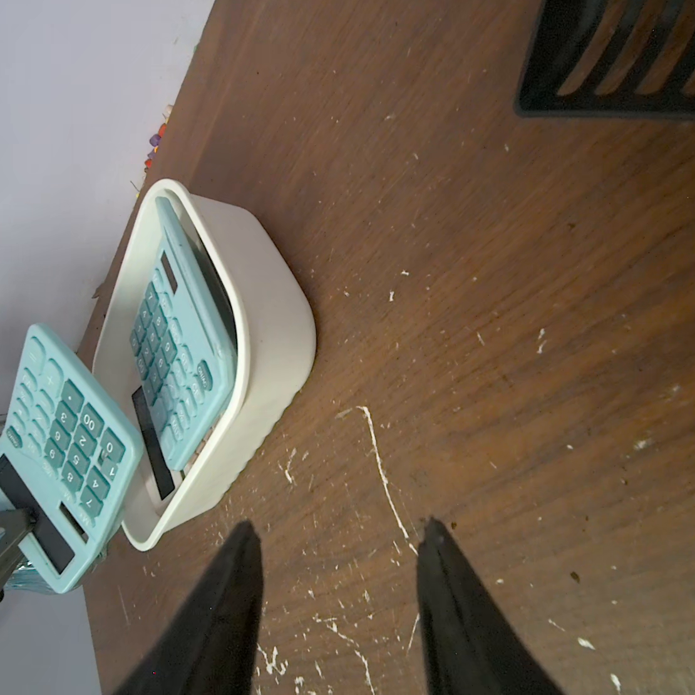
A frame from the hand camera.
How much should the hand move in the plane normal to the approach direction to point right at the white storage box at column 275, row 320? It's 3.4cm left and 2.2cm down in the gripper's frame.
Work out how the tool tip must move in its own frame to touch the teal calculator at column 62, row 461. The hand-frame displacement from the fingertips to the teal calculator at column 62, row 461 is 17.8cm left, 11.6cm down and 13.8cm forward.
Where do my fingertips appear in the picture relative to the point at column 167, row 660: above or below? In the picture, the fingertips are above the point at column 167, row 660.
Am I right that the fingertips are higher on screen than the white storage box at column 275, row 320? No.
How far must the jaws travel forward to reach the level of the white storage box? Looks like 14.3cm.
